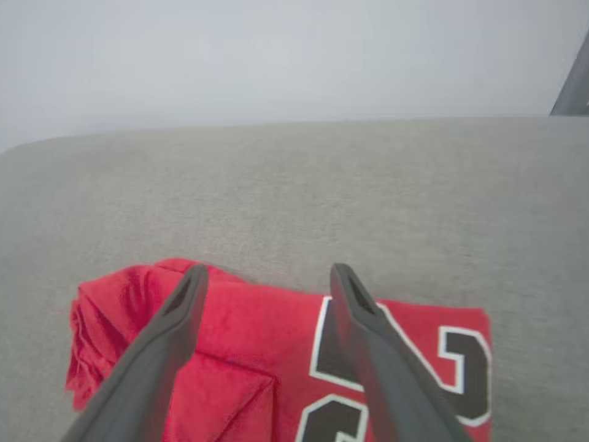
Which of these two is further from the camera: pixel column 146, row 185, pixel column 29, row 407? pixel column 146, row 185
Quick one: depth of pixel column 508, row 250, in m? 0.235
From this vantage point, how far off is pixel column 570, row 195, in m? 0.260
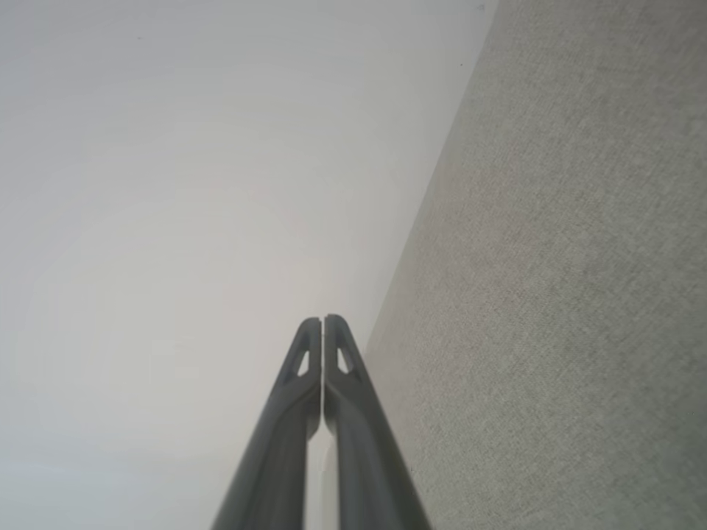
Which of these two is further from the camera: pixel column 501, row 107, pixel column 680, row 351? pixel column 501, row 107
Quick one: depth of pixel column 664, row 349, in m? 0.146
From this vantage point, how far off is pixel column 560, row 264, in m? 0.200
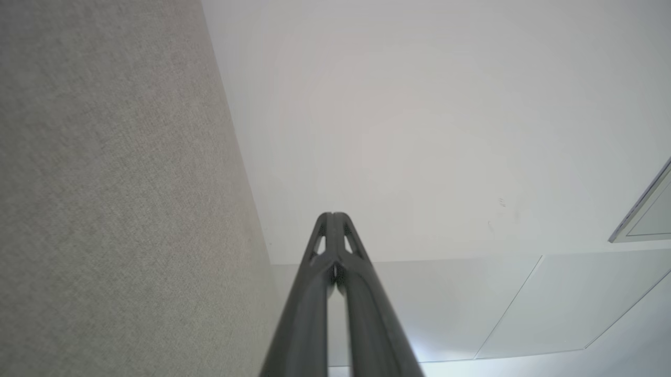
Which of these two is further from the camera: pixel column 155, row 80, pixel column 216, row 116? pixel column 216, row 116
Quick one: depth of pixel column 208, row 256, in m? 0.287
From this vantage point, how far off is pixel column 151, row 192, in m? 0.201
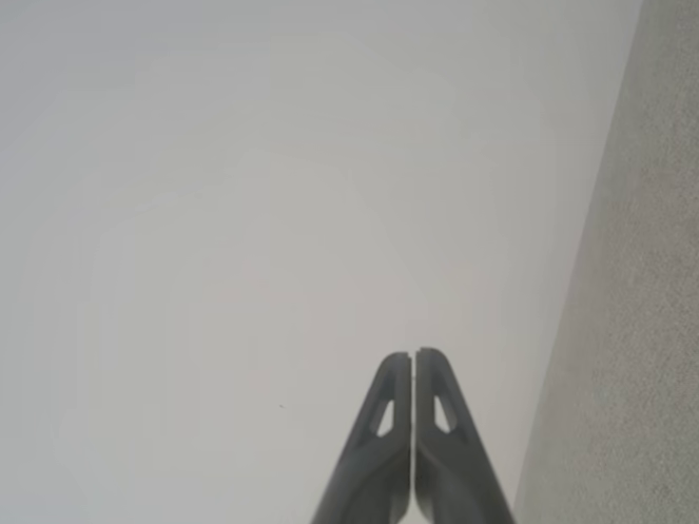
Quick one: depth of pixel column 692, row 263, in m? 0.238
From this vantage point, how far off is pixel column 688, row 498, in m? 0.229
